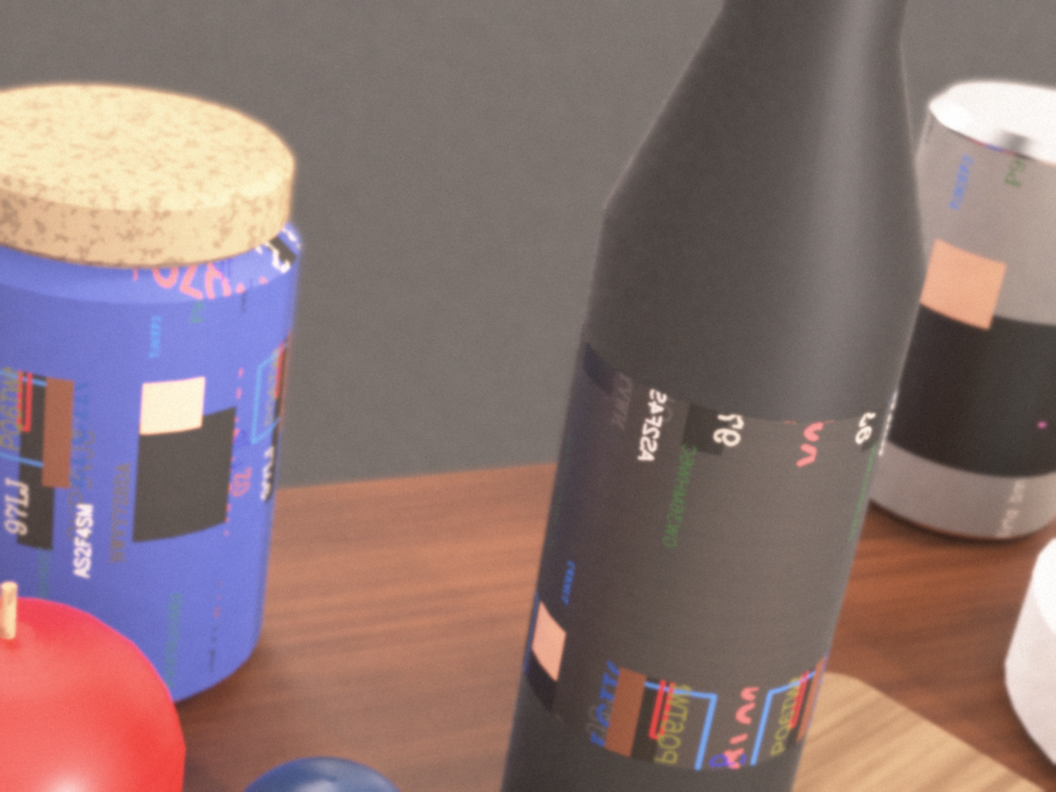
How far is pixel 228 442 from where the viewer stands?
38.1 cm

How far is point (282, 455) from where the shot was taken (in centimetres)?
183.5

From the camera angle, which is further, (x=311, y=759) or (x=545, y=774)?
(x=545, y=774)

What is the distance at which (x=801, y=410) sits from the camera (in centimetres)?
31.7

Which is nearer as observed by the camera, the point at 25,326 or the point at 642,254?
the point at 642,254

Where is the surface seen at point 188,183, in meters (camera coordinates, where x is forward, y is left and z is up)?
(0.360, 0.067, 0.042)

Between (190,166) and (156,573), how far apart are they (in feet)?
0.280

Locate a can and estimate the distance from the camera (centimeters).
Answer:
(980,326), 50.5 centimeters

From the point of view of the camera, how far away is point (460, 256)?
2394mm

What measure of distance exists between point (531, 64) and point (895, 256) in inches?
119.27

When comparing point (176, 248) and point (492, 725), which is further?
point (492, 725)

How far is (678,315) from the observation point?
313 mm

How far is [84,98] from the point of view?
0.397 meters

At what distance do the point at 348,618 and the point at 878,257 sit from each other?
19.2 cm

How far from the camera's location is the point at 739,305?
30.8 centimetres

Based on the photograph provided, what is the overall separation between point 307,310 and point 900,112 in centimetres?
188.2

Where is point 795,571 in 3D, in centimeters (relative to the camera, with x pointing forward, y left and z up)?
(33.3, -4.9, -3.2)

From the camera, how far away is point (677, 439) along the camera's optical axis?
1.054ft
